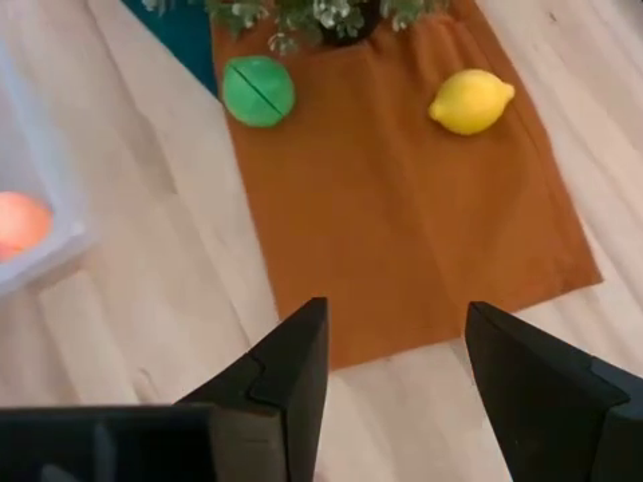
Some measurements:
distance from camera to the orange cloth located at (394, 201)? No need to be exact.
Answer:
Around 32 cm.
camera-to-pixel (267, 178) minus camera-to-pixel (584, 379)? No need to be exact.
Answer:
Estimated 27 cm.
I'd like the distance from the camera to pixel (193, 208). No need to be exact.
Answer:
It's roughly 34 cm from the lens.
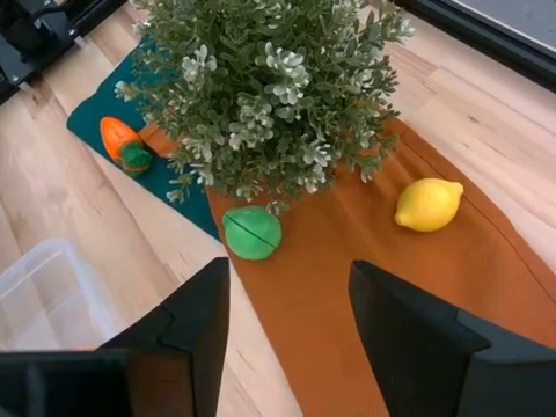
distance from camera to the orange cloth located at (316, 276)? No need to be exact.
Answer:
Around 34 cm.
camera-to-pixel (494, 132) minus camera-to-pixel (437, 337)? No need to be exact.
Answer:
Estimated 29 cm.
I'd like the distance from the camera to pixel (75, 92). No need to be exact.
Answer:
It's roughly 51 cm from the lens.
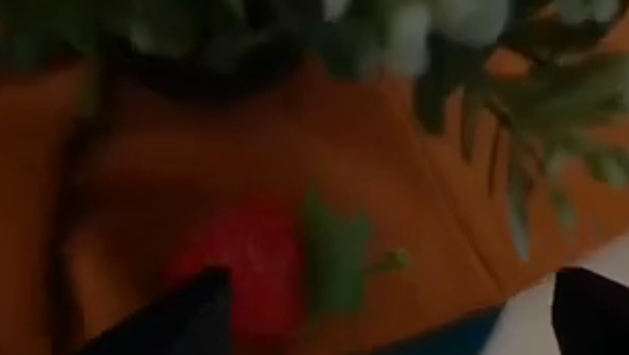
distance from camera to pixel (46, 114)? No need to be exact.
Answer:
Around 15 cm.
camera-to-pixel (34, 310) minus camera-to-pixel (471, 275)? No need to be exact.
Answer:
Estimated -4 cm.
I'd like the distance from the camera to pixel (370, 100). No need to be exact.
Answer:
It's roughly 19 cm from the lens.
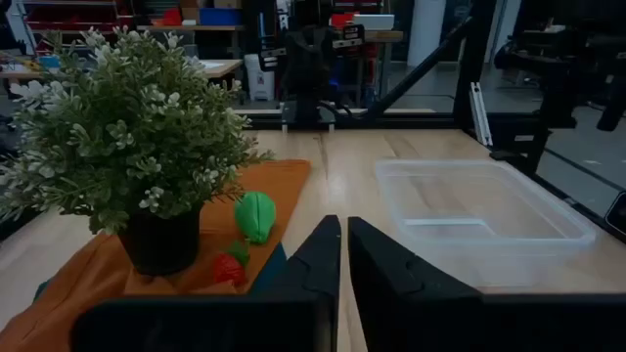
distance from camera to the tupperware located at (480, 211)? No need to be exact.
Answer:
Around 43 cm.
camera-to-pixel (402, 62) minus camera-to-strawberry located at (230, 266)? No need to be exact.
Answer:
Estimated 436 cm.
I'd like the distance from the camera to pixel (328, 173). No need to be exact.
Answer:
It's roughly 53 cm from the lens.
